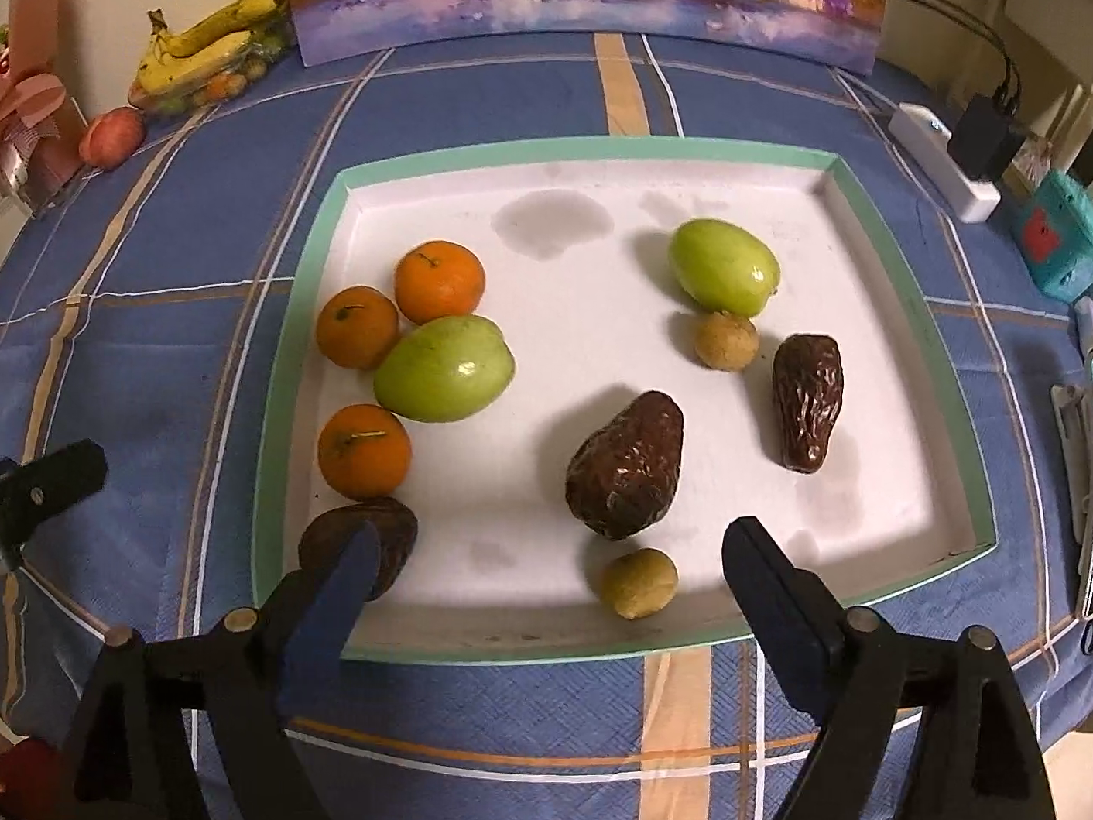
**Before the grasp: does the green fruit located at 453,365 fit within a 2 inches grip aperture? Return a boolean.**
True

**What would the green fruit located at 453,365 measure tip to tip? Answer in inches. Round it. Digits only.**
2

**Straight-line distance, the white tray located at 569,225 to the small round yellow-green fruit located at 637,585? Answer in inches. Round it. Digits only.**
7

